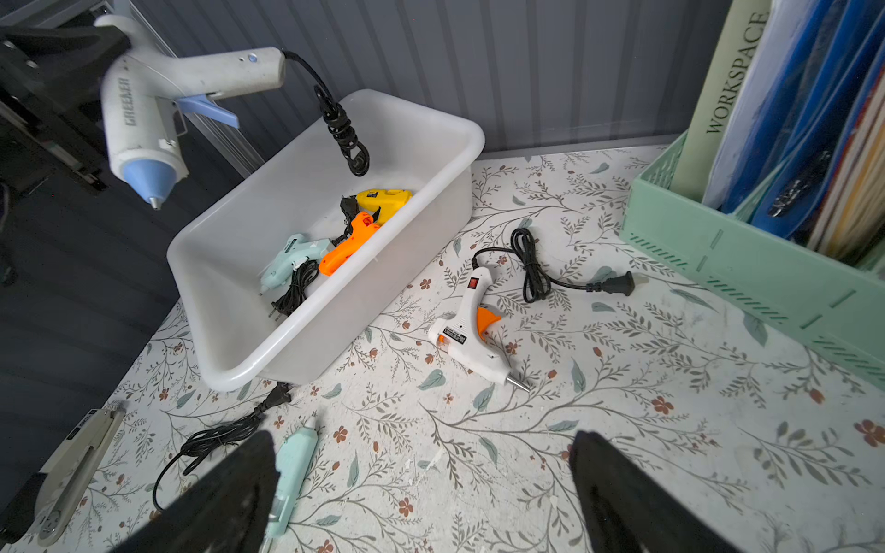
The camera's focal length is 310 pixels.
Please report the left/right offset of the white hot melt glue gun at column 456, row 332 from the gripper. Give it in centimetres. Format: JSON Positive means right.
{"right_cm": 2.9}
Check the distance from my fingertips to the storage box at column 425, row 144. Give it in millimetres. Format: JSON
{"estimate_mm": 436}
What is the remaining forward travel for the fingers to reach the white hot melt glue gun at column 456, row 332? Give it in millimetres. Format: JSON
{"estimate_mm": 229}
